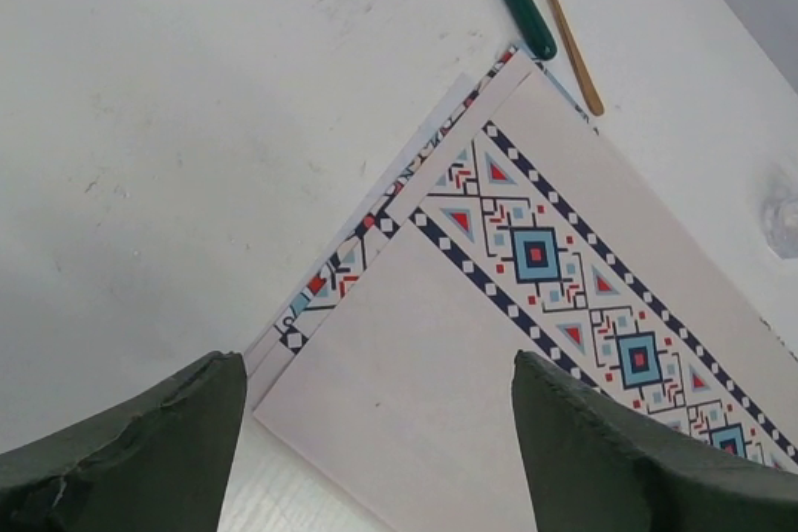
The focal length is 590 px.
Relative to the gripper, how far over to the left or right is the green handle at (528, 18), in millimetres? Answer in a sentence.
The horizontal offset in the image from the tool tip to the green handle at (528, 18) is 92mm to the right.
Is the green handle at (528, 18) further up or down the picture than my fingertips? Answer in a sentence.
In the picture, the green handle at (528, 18) appears further up.
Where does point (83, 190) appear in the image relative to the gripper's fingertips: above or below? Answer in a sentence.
In the image, point (83, 190) is above the gripper's fingertips.
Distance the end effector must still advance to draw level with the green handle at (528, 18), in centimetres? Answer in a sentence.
The forward distance from the fingertips along the approach axis to the green handle at (528, 18) is 28.4cm.
